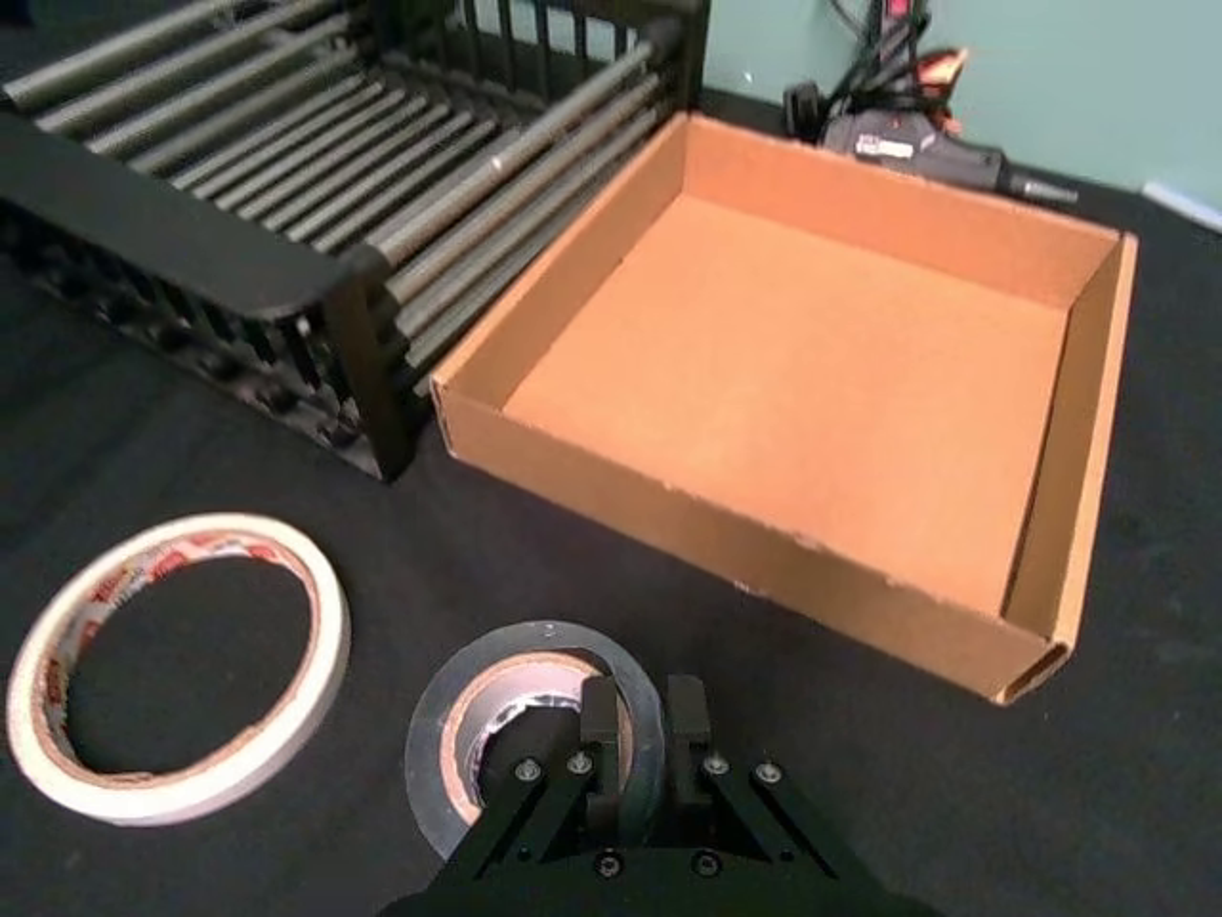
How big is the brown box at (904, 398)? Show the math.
Physical size ≈ 20.2 cm
Endpoints: (555, 242), (1101, 486)
Size in pixels = √((1101 - 555)² + (486 - 242)²) = 598 px
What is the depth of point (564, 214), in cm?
30.8
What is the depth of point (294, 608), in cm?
23.9
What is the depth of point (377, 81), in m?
0.43
